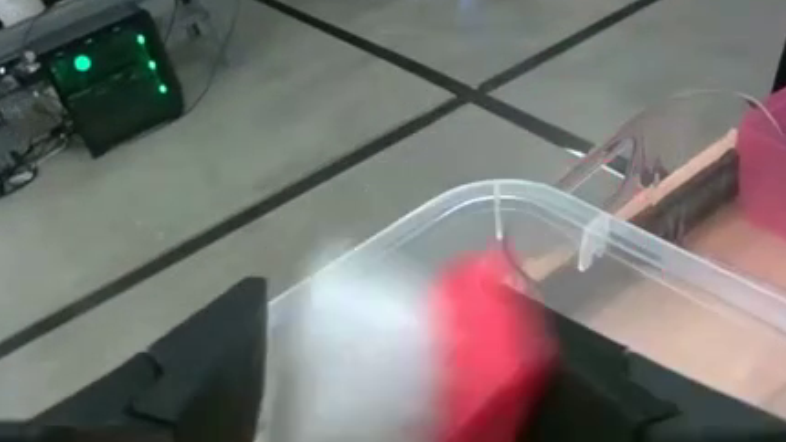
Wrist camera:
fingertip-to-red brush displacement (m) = right: 0.001, down: 0.002 and back: 0.027
